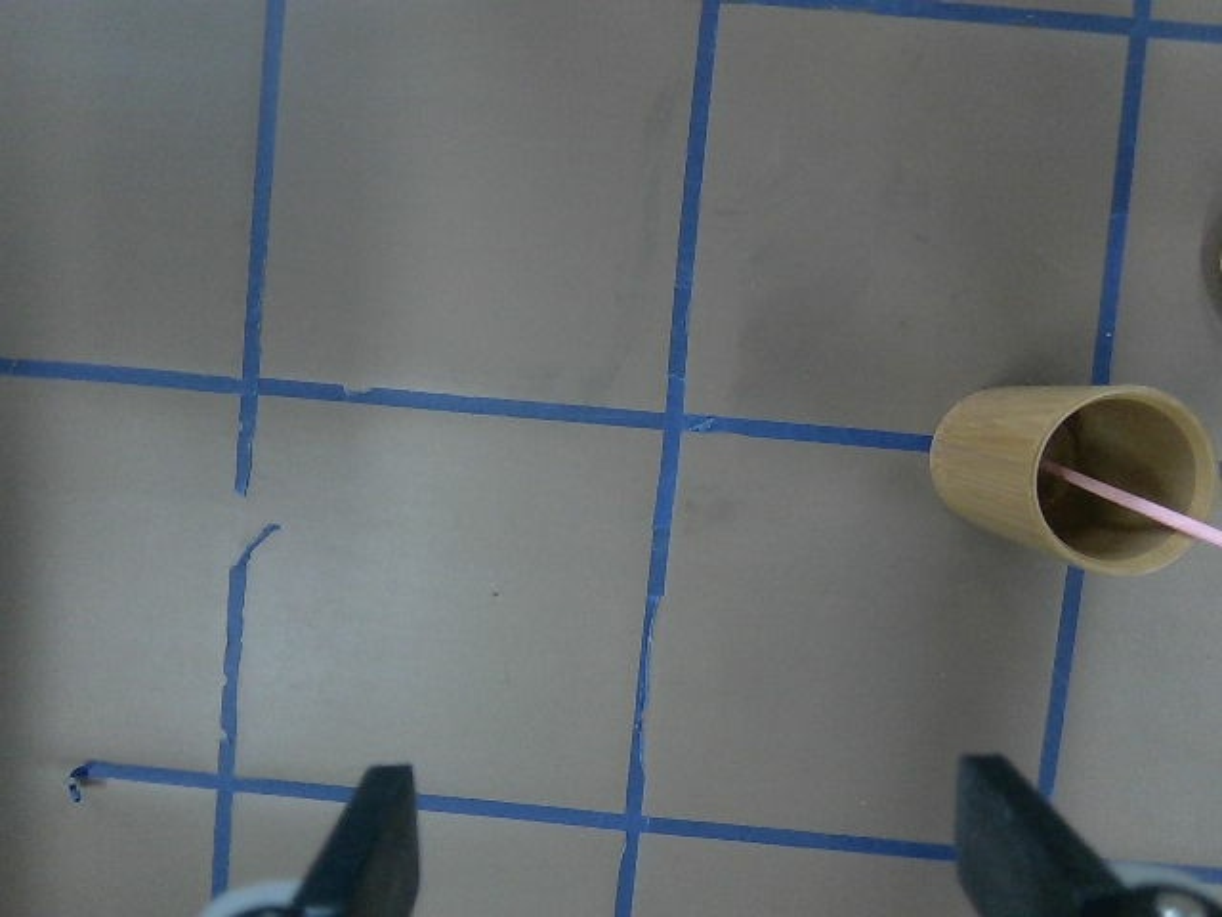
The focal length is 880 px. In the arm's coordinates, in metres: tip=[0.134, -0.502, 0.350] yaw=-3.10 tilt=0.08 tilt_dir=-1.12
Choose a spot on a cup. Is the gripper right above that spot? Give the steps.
Cup: pixel (1131, 438)
Where the gripper would land: (659, 549)
Gap right in the image ≈ 0.227 m
Gap up in the image ≈ 0.060 m
Image right, in the arm's axes = (cos(yaw), sin(yaw)) = (cos(-3.10), sin(-3.10)) = (-0.999, -0.042)
Image up, in the arm's axes = (-sin(yaw), cos(yaw)) = (0.042, -0.999)
Move = gap right * image right + gap up * image up = 0.227 * (-0.999, -0.042) + 0.060 * (0.042, -0.999) = (-0.224, -0.069) m
New position = tip + move = (0.134, -0.502) + (-0.224, -0.069) = (-0.090, -0.571) m
Distance to move = sqrt((-0.224)^2 + (-0.069)^2) = 0.234 m
Lined up (within 0.02 m)? 0.234 >= 0.02, so no
